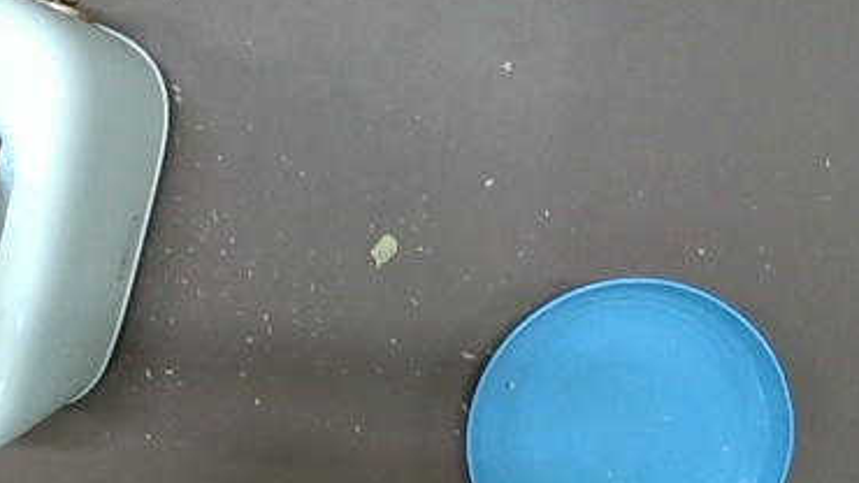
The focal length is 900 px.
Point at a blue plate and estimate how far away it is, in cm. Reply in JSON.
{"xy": [632, 416], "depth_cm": 55.7}
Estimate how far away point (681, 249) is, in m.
0.547
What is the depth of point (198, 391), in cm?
56.3
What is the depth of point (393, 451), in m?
0.567
